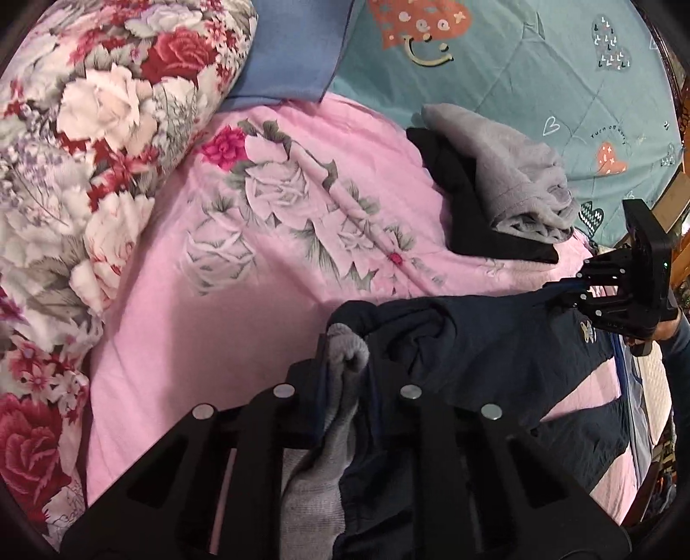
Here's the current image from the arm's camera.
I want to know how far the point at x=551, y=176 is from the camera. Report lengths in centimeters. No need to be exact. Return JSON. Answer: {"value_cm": 29}
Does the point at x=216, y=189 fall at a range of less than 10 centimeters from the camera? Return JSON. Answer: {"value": false}
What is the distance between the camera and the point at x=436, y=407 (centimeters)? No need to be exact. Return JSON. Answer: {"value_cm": 7}
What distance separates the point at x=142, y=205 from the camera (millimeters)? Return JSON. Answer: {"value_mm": 133}
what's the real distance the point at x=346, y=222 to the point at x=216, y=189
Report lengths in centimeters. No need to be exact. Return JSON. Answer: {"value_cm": 12}
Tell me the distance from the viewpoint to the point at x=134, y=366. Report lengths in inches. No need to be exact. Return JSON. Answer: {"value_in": 5}
